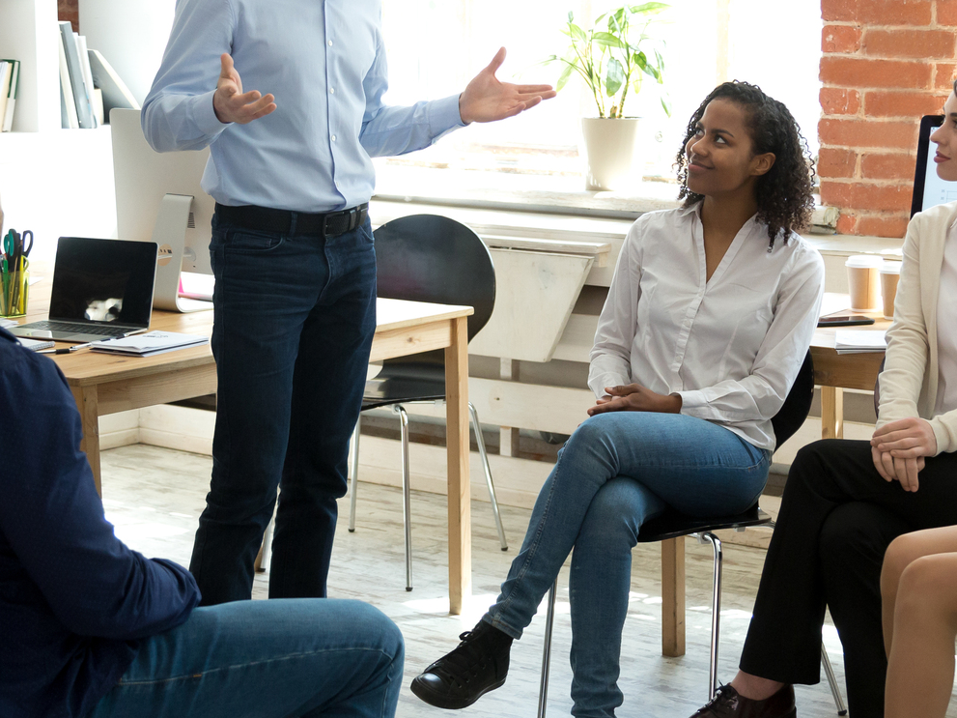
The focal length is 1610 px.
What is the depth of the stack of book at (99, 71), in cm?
476.2
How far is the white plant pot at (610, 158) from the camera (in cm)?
452.0
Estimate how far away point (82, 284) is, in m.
3.160
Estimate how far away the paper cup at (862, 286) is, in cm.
337.3
